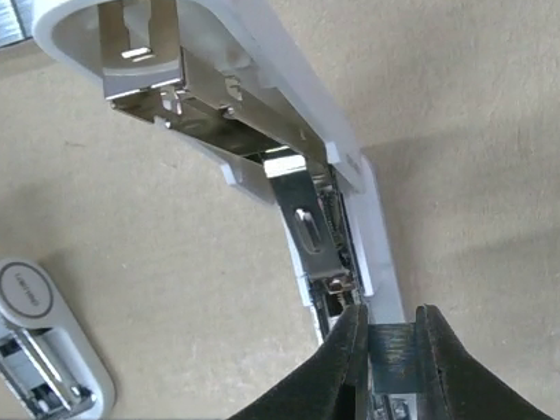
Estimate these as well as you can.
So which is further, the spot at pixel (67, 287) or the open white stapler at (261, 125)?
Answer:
The spot at pixel (67, 287) is the more distant one.
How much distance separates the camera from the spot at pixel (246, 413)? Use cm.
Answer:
It's roughly 8.5 cm from the lens.
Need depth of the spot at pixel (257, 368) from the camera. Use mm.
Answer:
The depth is 214 mm.
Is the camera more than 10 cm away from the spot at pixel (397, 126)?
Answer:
Yes
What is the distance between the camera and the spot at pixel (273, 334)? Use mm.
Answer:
It's about 210 mm away.
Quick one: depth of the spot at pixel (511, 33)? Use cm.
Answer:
About 17.2 cm from the camera.
